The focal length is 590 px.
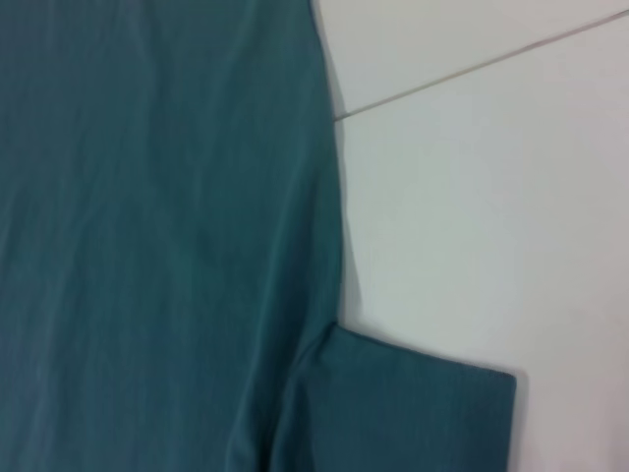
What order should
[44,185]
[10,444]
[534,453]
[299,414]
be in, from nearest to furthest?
1. [534,453]
2. [299,414]
3. [10,444]
4. [44,185]

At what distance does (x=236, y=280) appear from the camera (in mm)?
296

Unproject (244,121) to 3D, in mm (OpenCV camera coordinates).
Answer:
(-44, -68, 346)

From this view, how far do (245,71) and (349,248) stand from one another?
0.480 feet

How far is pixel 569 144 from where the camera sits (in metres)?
0.27

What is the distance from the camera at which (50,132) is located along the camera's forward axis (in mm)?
410

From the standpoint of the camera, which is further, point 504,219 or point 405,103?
point 405,103

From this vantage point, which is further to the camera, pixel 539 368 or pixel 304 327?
pixel 304 327

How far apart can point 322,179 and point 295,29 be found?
0.11 meters

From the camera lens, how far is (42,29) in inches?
18.59

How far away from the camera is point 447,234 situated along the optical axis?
0.27 meters

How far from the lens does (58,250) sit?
0.36 meters

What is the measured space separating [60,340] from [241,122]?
15.6 cm

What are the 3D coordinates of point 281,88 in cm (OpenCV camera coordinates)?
(-2.3, -8.7, 34.6)

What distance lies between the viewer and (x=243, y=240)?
306 mm

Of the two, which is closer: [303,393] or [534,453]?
[534,453]

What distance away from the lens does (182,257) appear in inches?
12.52

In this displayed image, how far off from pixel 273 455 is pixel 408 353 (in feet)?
0.23

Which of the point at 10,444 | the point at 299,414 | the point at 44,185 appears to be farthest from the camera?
the point at 44,185

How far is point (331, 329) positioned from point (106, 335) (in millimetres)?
126

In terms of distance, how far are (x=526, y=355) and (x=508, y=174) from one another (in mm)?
83

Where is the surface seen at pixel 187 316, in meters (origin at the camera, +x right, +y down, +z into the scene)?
(-0.067, 0.039, 0.299)

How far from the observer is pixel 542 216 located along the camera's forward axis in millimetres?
256
